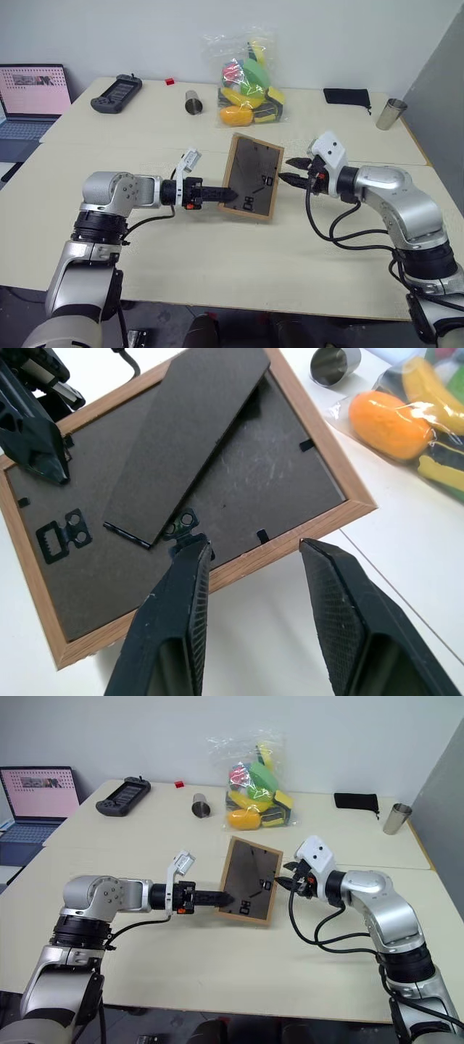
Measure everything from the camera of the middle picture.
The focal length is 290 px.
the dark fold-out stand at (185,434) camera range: 14.3 centimeters
